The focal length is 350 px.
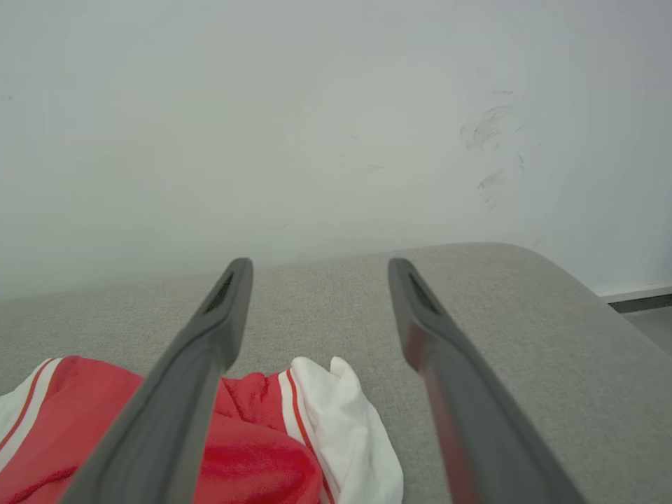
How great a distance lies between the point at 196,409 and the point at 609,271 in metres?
0.910

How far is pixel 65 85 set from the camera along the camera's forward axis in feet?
1.509

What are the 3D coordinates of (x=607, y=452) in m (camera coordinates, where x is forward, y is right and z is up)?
(0.231, 0.183, -0.135)

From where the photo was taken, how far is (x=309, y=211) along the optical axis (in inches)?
23.62

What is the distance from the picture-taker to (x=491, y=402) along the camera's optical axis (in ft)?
0.212

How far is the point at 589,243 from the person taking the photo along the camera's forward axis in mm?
702

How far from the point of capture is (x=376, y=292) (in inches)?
15.20

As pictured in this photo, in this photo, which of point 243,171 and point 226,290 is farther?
point 243,171

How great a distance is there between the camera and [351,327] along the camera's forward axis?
1.108 ft

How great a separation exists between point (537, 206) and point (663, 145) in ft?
0.783

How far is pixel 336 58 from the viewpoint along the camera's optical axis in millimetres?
487

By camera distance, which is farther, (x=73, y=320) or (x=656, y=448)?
(x=73, y=320)

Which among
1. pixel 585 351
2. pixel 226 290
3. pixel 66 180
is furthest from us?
pixel 66 180

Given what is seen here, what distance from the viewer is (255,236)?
612 millimetres

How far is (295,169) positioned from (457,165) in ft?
0.896

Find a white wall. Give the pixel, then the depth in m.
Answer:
(289,126), 0.526 m

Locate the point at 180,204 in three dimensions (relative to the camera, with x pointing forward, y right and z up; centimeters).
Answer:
(56.7, -26.5, 8.2)

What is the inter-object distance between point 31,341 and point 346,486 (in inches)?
14.78
